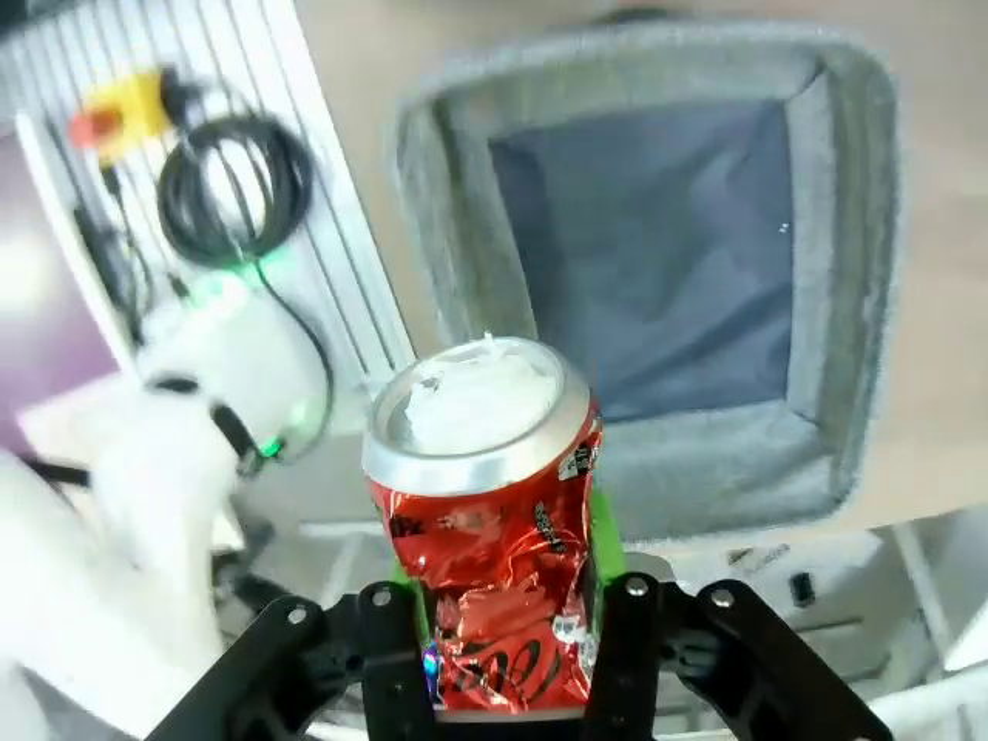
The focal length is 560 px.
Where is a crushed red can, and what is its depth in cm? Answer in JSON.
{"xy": [482, 502], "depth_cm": 10.4}
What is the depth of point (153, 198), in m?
0.465
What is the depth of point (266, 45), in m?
0.387
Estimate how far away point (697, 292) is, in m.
0.315
